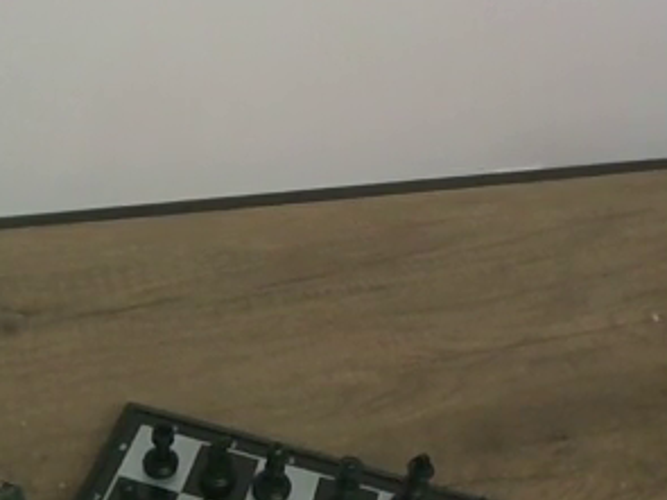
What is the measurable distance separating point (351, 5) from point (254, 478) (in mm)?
339

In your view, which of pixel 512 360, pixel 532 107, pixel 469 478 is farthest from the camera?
pixel 532 107

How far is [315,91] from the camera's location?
65.7 cm

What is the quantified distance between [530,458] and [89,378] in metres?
0.255

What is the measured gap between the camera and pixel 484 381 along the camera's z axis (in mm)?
551

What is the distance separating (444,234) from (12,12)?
335mm

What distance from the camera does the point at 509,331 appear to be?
0.590 meters

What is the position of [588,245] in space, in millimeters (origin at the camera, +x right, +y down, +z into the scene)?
(198, -4, 682)

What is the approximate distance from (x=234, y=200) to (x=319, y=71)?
0.121 metres

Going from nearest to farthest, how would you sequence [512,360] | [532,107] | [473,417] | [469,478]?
[469,478]
[473,417]
[512,360]
[532,107]

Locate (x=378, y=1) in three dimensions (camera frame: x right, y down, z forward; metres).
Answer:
(0.032, -0.177, 0.625)

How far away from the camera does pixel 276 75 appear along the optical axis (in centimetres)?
63.6

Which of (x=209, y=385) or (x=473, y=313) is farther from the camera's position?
(x=473, y=313)

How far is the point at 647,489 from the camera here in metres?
0.503

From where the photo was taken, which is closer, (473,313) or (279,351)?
(279,351)

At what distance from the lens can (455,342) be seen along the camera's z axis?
575 millimetres

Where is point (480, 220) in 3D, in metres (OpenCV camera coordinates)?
(0.114, -0.023, 0.685)

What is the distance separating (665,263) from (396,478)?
12.91 inches

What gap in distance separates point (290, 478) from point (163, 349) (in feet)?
0.409

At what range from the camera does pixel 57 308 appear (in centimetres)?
54.6

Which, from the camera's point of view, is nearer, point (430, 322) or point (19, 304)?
point (19, 304)

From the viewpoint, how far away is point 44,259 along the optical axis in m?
0.577

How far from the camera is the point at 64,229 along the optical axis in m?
0.602
